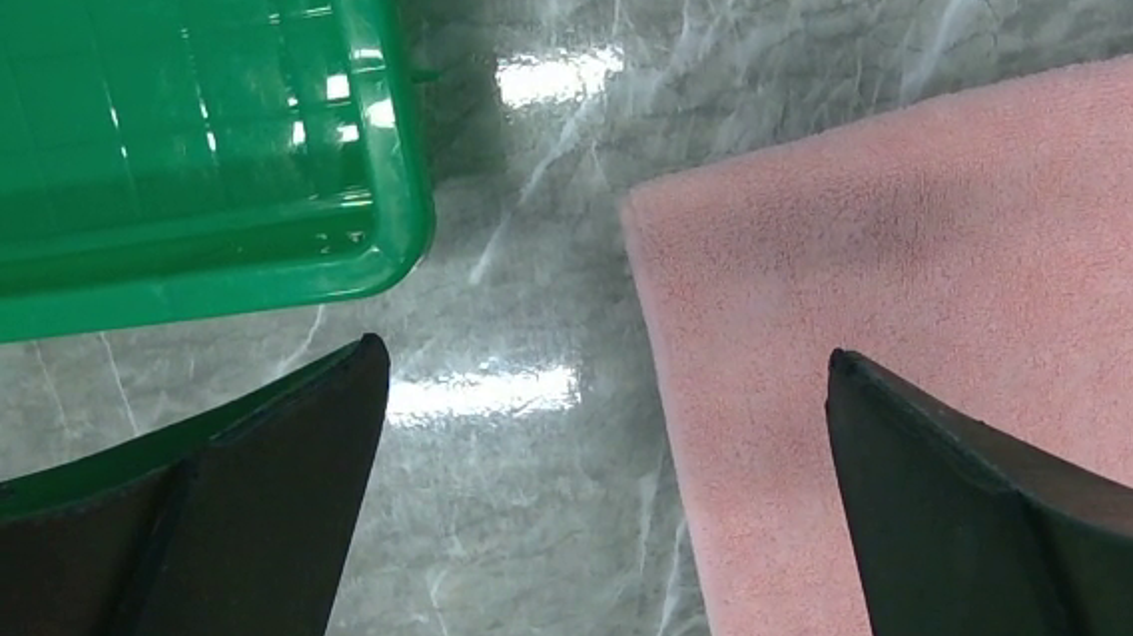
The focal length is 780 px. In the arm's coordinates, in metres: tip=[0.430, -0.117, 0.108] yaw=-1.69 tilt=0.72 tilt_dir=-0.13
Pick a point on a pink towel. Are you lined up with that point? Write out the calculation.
Pink towel: at (1048, 246)
Where the gripper would land, going straight down: (617, 277)
Offset right in the image: about 0.132 m
Offset up in the image: about 0.011 m
Image right, in the arm's axes = (cos(yaw), sin(yaw)) = (cos(-1.69), sin(-1.69)) = (-0.119, -0.993)
Image up, in the arm's axes = (-sin(yaw), cos(yaw)) = (0.993, -0.119)
Move = offset right * image right + offset up * image up = 0.132 * (-0.119, -0.993) + 0.011 * (0.993, -0.119) = (-0.005, -0.132) m
New position = tip + move = (0.430, -0.117) + (-0.005, -0.132) = (0.425, -0.249) m
Distance to move = sqrt((-0.005)^2 + (-0.132)^2) = 0.132 m
Lined up (within 0.02 m)? 0.132 >= 0.02, so no
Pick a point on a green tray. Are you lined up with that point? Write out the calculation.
Green tray: at (210, 156)
Where the gripper would land, going straight down: (617, 277)
Offset right in the image: about -0.122 m
Offset up in the image: about 0.037 m
Image right, in the arm's axes = (cos(yaw), sin(yaw)) = (cos(-1.69), sin(-1.69)) = (-0.119, -0.993)
Image up, in the arm's axes = (-sin(yaw), cos(yaw)) = (0.993, -0.119)
Move = offset right * image right + offset up * image up = -0.122 * (-0.119, -0.993) + 0.037 * (0.993, -0.119) = (0.051, 0.117) m
New position = tip + move = (0.430, -0.117) + (0.051, 0.117) = (0.481, 0.000) m
Distance to move = sqrt(0.051^2 + 0.117^2) = 0.128 m
Lined up (within 0.02 m)? 0.128 >= 0.02, so no
